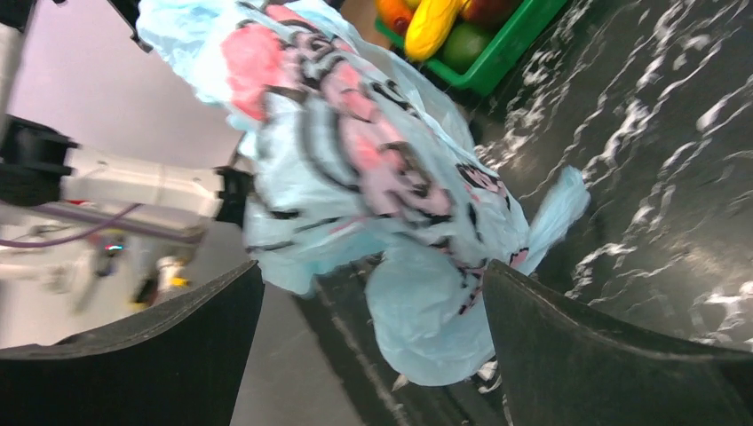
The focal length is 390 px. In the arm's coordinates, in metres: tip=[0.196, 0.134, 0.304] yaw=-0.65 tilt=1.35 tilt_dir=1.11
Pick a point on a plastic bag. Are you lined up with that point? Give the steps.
Plastic bag: pixel (375, 184)
Spot straight below the gripper: (575, 331)
Offset right in the picture ≈ -0.001 m
Offset up in the picture ≈ 0.037 m
Picture right, in the arm's axes = (cos(yaw), sin(yaw)) = (cos(-0.65), sin(-0.65)) = (0.796, -0.605)
Picture up, in the arm's axes = (-sin(yaw), cos(yaw)) = (0.605, 0.796)
Move = offset right × picture right + offset up × picture up = -0.001 × (0.796, -0.605) + 0.037 × (0.605, 0.796) = (0.022, 0.030) m
New position = tip + move = (0.196, 0.134) + (0.022, 0.030) = (0.218, 0.164) m
Length of the move = √(0.022² + 0.030²) = 0.037 m
Lined up (within 0.02 m)? 0.037 ≥ 0.02, so no
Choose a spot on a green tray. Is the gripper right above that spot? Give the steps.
Green tray: pixel (505, 57)
Spot straight below the gripper: (575, 331)
Offset right in the picture ≈ -0.003 m
Offset up in the picture ≈ 0.317 m
Picture right, in the arm's axes = (cos(yaw), sin(yaw)) = (cos(-0.65), sin(-0.65)) = (0.796, -0.605)
Picture up, in the arm's axes = (-sin(yaw), cos(yaw)) = (0.605, 0.796)
Move = offset right × picture right + offset up × picture up = -0.003 × (0.796, -0.605) + 0.317 × (0.605, 0.796) = (0.189, 0.254) m
New position = tip + move = (0.196, 0.134) + (0.189, 0.254) = (0.385, 0.388) m
Length of the move = √(0.189² + 0.254²) = 0.317 m
Lined up (within 0.02 m)? 0.317 ≥ 0.02, so no
